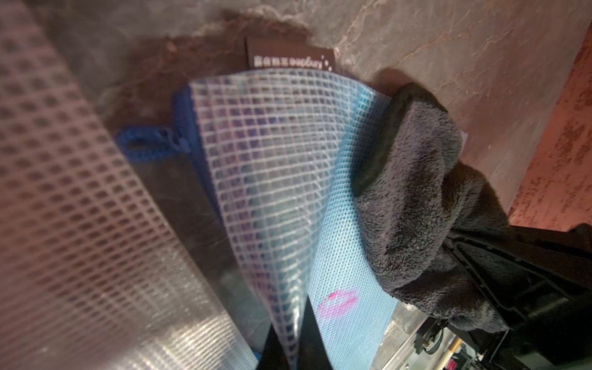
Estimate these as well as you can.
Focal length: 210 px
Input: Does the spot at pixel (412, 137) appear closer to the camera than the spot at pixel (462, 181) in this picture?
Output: Yes
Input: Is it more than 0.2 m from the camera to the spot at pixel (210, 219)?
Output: No
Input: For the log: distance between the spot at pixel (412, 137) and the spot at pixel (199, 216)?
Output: Roughly 0.110 m
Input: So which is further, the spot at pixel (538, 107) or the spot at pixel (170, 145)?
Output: The spot at pixel (538, 107)
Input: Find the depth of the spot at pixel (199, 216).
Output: Roughly 0.078 m
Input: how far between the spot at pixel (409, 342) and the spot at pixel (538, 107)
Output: Roughly 0.396 m
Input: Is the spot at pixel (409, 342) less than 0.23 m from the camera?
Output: No
